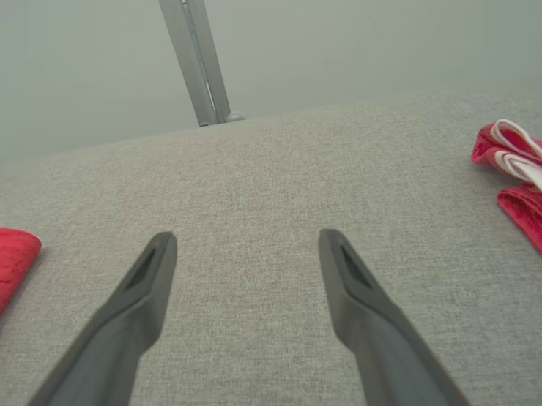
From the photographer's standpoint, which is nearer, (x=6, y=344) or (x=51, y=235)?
(x=6, y=344)

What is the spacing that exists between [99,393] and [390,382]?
2.06 inches

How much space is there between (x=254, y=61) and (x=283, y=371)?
0.614 meters

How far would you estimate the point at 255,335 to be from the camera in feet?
0.574

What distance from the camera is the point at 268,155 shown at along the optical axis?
309mm

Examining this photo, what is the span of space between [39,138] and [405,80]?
2.505ft

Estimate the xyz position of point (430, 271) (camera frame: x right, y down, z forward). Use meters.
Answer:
(0.081, 0.035, 0.190)

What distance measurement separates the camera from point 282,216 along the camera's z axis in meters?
0.240

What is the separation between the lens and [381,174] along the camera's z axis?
26.0 cm

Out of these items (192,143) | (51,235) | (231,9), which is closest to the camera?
(51,235)

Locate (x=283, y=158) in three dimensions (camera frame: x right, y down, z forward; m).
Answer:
(0.011, -0.036, 0.300)

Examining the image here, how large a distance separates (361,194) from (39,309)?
0.218m

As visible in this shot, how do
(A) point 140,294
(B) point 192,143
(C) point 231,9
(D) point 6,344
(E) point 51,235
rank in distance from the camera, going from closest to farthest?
1. (A) point 140,294
2. (D) point 6,344
3. (E) point 51,235
4. (B) point 192,143
5. (C) point 231,9

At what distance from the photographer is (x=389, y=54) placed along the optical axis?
657mm

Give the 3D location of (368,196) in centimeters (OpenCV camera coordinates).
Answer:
(6.4, -0.4, 24.3)

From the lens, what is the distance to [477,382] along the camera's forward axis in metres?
0.148

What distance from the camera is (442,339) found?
16.2cm

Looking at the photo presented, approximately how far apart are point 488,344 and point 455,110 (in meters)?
0.228

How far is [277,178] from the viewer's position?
0.904ft

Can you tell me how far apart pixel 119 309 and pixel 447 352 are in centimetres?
14.2

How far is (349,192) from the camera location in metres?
0.248

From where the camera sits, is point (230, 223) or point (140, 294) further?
point (230, 223)
